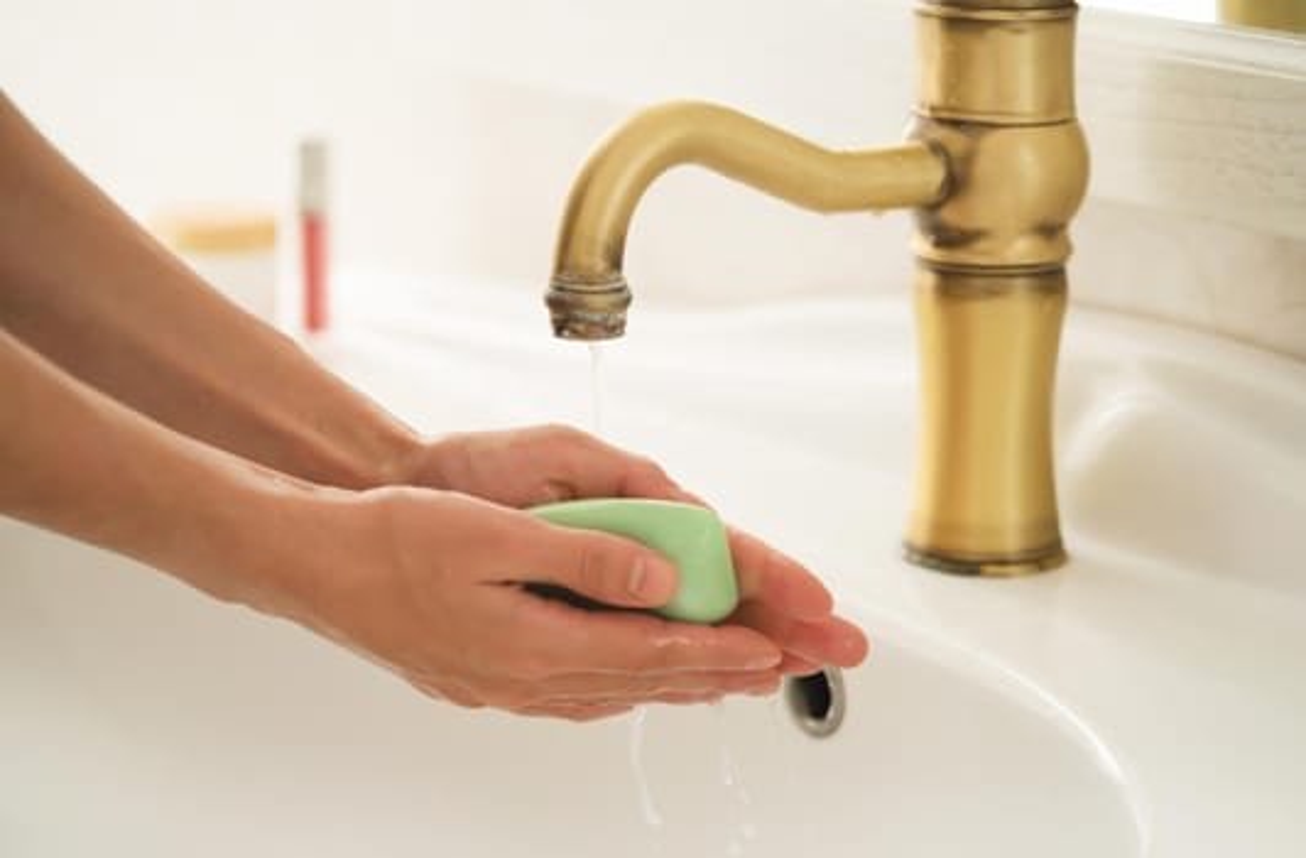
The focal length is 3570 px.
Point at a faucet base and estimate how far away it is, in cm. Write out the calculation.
Position in the image: (986, 420)
Opposite edges: (983, 574), (991, 270)
Size in the image = sqrt((991 - 983)^2 + (574 - 270)^2) = 304 px
True size: about 11.6 cm
Depth = focal length * true size / size in the image = 3570 * 11.6 / 304 = 136.2 cm
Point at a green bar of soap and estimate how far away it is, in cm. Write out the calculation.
Position in the image: (667, 540)
Opposite edges: (552, 503), (738, 592)
Size in the image = sqrt((738 - 552)^2 + (592 - 503)^2) = 206 px
True size: about 6.8 cm
Depth = focal length * true size / size in the image = 3570 * 6.8 / 206 = 117.8 cm
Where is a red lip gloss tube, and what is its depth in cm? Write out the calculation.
Position in the image: (314, 234)
Opposite edges: (312, 140), (314, 332)
Size in the image = sqrt((314 - 312)^2 + (332 - 140)^2) = 192 px
True size: about 9.5 cm
Depth = focal length * true size / size in the image = 3570 * 9.5 / 192 = 176.6 cm
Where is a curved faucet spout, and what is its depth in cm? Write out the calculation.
Position in the image: (728, 155)
Opposite edges: (562, 234), (929, 145)
Size in the image = sqrt((929 - 562)^2 + (234 - 145)^2) = 378 px
True size: about 13.4 cm
Depth = focal length * true size / size in the image = 3570 * 13.4 / 378 = 126.6 cm
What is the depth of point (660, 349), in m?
1.680
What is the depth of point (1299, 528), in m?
1.352
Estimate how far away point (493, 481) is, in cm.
129.4
